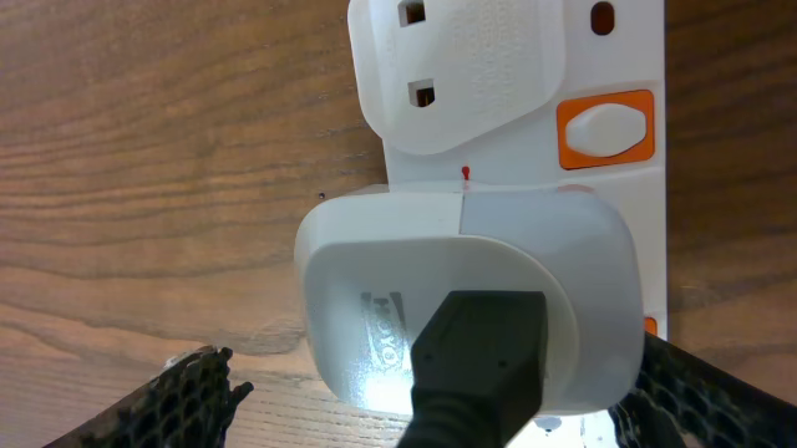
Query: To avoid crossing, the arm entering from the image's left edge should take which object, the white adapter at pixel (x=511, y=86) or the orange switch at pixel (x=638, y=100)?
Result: The white adapter
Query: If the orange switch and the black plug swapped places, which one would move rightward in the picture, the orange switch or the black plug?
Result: The black plug
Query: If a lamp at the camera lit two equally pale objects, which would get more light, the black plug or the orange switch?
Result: The black plug
